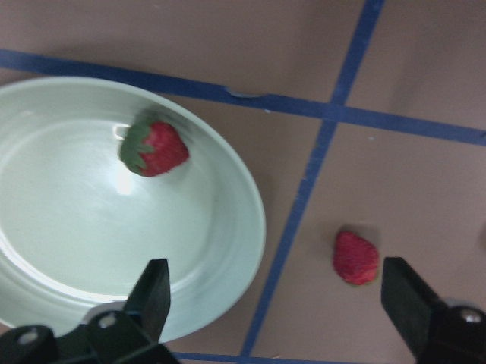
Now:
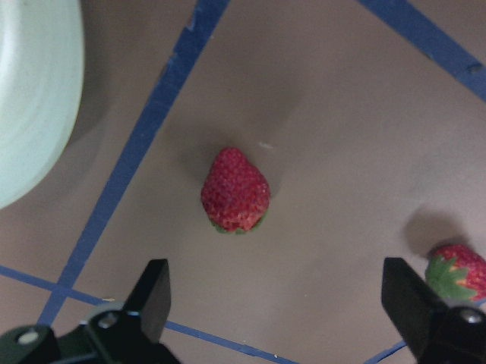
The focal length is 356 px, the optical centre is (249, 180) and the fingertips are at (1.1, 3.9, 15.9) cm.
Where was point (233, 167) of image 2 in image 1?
[351, 245]
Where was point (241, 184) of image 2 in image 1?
[360, 254]
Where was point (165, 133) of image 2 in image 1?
[299, 237]
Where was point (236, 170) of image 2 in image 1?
[354, 246]
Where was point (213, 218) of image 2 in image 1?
[348, 280]
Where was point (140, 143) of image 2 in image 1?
[285, 247]
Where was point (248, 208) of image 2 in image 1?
[369, 268]
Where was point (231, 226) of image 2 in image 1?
[362, 282]
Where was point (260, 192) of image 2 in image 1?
[374, 255]
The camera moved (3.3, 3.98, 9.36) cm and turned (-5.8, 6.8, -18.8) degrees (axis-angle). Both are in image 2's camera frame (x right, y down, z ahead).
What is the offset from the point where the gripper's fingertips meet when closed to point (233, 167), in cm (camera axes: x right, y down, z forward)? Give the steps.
Match in image 1: (351, 245)
Lens distortion: small
With the camera's turn undone = (351, 245) rotated by (5.8, -6.8, 18.8) degrees = (287, 229)
Shift in y = 229 - 167 = 62 px
Pixels from centre = 229 - 180 = 49 px
Depth = (focal length * move down - pixels from centre * move ahead) / shift = (356 * 3.98 - 49 * 9.36) / 62 = (1416.88 - 458.64) / 62 = 958.24 / 62 = 15.5 cm
Right of the camera = (x - centre x) * depth / focal length = (233 - 249) * 15.5 / 356 = -0.7 cm
Down from the camera = (y - centre y) * depth / focal length = (167 - 180) * 15.5 / 356 = -0.6 cm
Offset = (right, down, depth) - fingertips = (-0.7, -0.6, 15.5) - (1.1, 3.9, 15.9) = (-1.8, -4.5, -0.4) cm
Between the fingers? no
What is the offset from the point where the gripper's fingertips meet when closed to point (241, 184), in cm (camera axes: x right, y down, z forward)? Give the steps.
Match in image 1: (360, 254)
Lens distortion: small
With the camera's turn undone = (360, 254) rotated by (5.8, -6.8, 18.8) degrees = (292, 240)
Shift in y = 240 - 184 = 56 px
Pixels from centre = 240 - 180 = 60 px
Depth = (focal length * move down - pixels from centre * move ahead) / shift = (356 * 3.98 - 60 * 9.36) / 56 = (1416.88 - 561.6) / 56 = 855.28 / 56 = 15.3 cm
Right of the camera = (x - centre x) * depth / focal length = (241 - 249) * 15.3 / 356 = -0.3 cm
Down from the camera = (y - centre y) * depth / focal length = (184 - 180) * 15.3 / 356 = 0.2 cm
Offset = (right, down, depth) - fingertips = (-0.3, 0.2, 15.3) - (1.1, 3.9, 15.9) = (-1.4, -3.7, -0.6) cm
Between the fingers? no
